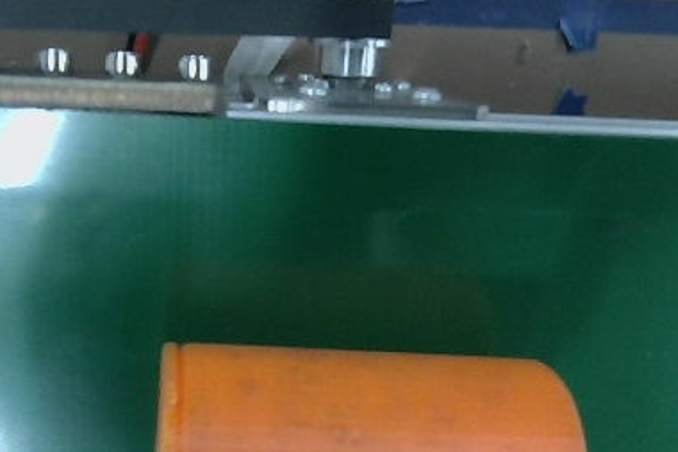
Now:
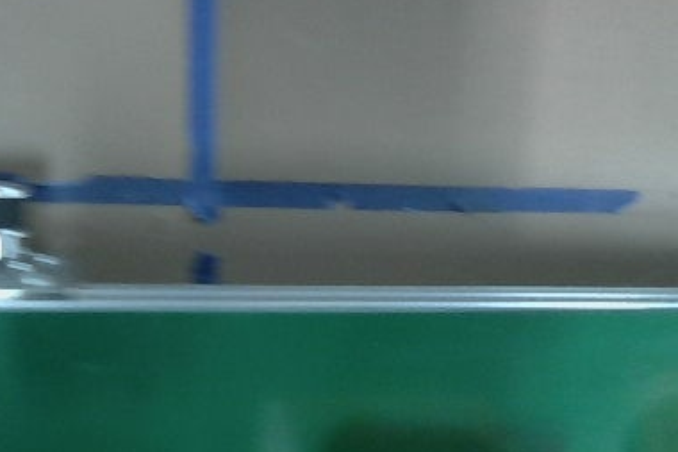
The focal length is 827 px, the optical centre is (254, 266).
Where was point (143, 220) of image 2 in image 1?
[504, 48]
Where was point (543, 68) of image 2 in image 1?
out of view
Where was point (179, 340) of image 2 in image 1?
[604, 176]
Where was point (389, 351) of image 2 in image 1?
out of view
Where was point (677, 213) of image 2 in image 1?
out of view
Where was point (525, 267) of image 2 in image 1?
out of view
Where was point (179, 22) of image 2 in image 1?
out of view
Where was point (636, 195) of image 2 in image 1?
out of view
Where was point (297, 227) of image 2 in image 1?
out of view
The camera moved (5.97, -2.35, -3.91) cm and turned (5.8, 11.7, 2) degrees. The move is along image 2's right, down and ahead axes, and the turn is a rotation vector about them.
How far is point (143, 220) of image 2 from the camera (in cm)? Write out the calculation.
In image 1: (504, 48)
Lens distortion: small
Without the rotation = (504, 48) rotated by (-5.8, -11.7, -2) degrees = (319, 137)
Disparity in x = 319 - 143 = 176 px
Pixels from centre = 319 - 254 = 65 px
Depth = (focal length * move right - pixels from centre * move ahead) / disparity = (827 * 5.97 - 65 * (-3.91)) / 176 = (4937.19 - (-254.15)) / 176 = 5191.34 / 176 = 29.5 cm
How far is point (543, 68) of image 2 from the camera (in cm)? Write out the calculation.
In image 1: out of view, so can't triangulate
Estimated depth: about 32.6 cm
